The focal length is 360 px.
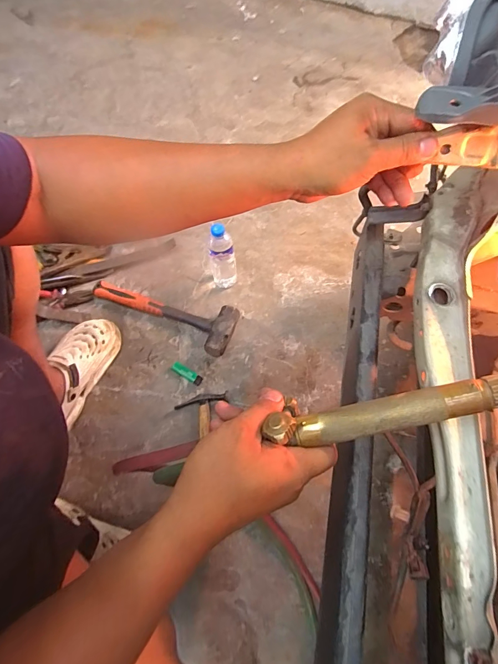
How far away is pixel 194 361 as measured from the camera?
895 millimetres

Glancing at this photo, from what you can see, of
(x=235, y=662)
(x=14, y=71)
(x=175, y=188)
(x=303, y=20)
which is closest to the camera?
(x=175, y=188)

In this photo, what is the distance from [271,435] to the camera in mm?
299

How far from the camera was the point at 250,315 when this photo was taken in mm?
945

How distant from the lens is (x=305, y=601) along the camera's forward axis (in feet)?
2.25

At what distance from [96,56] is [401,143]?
5.046 ft

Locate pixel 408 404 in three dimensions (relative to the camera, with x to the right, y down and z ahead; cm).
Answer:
(13.4, 5.9, 29.4)

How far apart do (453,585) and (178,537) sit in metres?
0.22

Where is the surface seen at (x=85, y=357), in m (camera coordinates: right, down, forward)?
(-0.361, 0.053, 0.828)

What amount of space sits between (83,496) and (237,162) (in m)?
0.75

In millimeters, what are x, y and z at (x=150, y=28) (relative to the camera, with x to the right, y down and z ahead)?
(-405, -1260, 1441)

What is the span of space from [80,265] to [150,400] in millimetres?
424

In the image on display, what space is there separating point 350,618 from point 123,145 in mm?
491

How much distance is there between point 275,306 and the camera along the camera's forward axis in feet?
3.13

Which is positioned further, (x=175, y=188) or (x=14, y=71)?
(x=14, y=71)

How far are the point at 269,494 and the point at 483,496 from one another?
185 millimetres

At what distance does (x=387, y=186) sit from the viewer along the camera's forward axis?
0.35m

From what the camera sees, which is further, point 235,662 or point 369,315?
point 235,662

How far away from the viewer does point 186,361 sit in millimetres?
897

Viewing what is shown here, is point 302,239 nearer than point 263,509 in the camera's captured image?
No

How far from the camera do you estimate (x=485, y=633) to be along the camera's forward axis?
0.27 meters

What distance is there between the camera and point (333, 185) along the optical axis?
1.038 ft

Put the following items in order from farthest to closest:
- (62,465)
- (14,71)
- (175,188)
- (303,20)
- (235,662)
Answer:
(303,20), (14,71), (235,662), (62,465), (175,188)
